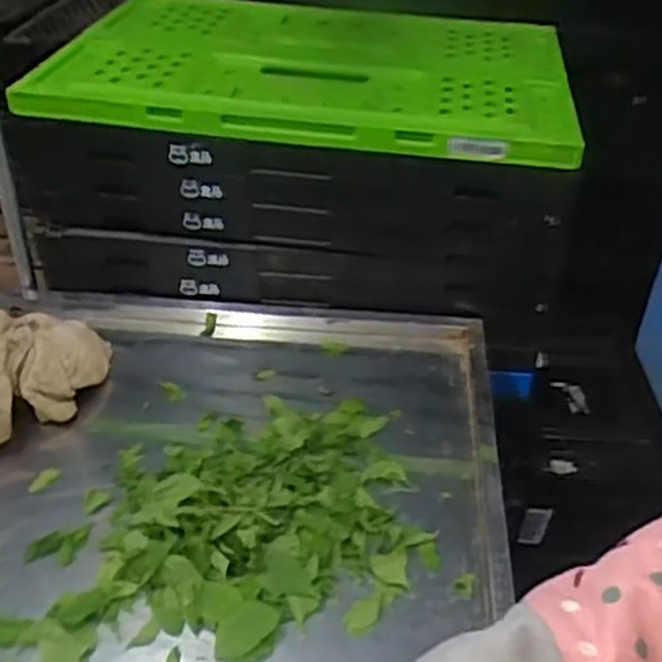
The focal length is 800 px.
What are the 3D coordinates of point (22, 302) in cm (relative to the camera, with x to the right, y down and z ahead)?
(-35.5, -3.3, 92.7)

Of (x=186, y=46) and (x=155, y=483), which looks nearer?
(x=155, y=483)

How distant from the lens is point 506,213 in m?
0.842

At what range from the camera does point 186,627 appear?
0.623 meters

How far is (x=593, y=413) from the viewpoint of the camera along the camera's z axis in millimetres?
1191

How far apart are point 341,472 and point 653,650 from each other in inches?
16.73

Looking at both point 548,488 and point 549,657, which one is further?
point 548,488

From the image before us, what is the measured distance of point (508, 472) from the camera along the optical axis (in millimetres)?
1104

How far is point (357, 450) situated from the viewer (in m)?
0.772

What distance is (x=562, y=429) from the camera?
1187mm

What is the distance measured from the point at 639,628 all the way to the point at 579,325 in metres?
1.068

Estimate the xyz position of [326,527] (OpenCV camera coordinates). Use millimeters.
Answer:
(-3, 167, 682)

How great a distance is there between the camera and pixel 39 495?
72.6 centimetres

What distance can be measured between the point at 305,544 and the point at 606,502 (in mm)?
596

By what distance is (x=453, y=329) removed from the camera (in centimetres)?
92.5

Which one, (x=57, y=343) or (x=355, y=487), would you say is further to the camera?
(x=57, y=343)

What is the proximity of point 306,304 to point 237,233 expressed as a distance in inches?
4.47

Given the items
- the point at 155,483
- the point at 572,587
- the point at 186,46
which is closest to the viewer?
the point at 572,587

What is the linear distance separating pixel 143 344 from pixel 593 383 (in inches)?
27.45

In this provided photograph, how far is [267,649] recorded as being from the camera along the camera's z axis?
23.93 inches

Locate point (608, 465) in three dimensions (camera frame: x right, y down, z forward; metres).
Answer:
(0.389, 0.189, 1.111)

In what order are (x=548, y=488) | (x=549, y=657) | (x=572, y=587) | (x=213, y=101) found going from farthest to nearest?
(x=548, y=488) > (x=213, y=101) > (x=572, y=587) > (x=549, y=657)

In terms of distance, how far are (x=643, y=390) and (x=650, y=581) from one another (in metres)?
0.998
